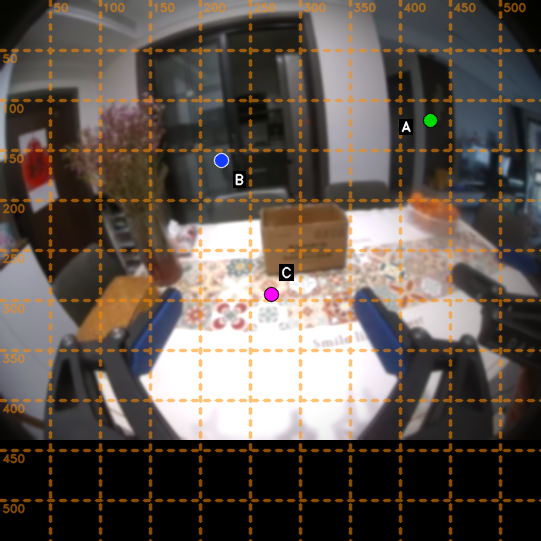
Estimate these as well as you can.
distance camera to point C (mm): 522
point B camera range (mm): 1721
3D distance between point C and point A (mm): 3100
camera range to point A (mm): 1895
